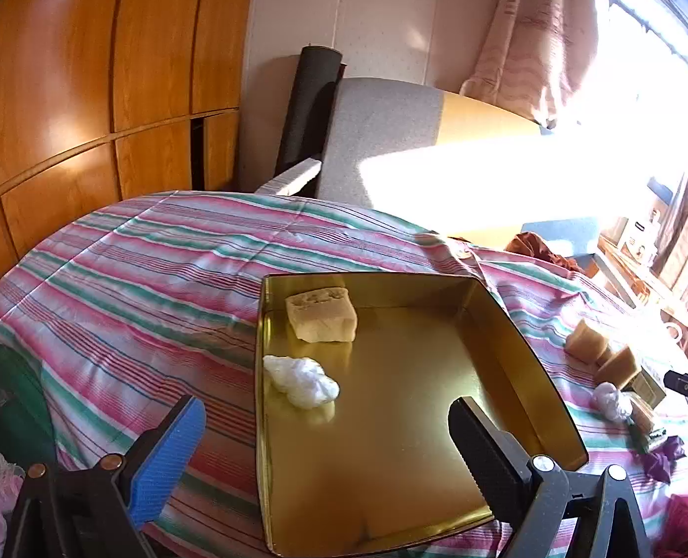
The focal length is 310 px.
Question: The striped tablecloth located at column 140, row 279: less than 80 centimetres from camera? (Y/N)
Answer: Y

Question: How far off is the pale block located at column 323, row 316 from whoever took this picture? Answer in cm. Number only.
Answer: 31

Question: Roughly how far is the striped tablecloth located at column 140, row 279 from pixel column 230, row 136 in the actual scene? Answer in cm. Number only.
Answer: 107

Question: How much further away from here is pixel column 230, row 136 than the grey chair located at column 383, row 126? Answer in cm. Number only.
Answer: 23

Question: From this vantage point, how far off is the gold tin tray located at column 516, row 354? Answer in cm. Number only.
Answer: 30

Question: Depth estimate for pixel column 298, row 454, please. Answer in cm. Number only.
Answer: 22

